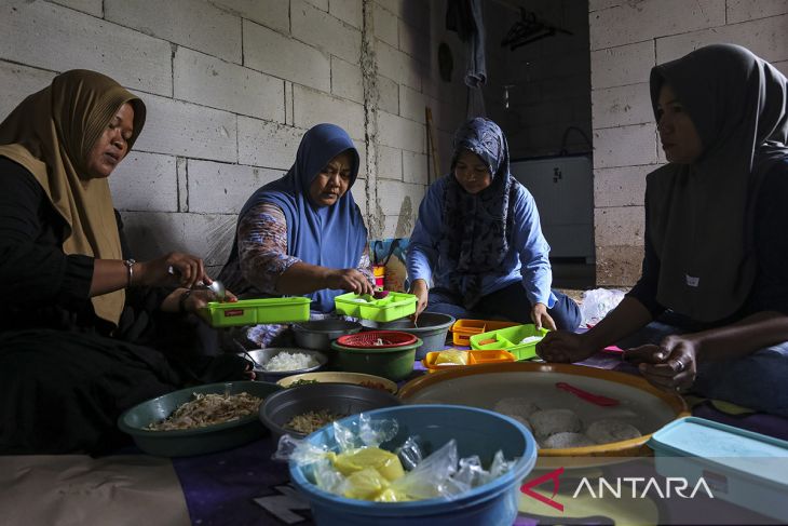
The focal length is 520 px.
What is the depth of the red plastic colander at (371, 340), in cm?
170.3
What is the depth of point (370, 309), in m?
1.911
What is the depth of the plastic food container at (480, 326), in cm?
214.5
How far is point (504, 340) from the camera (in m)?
1.925
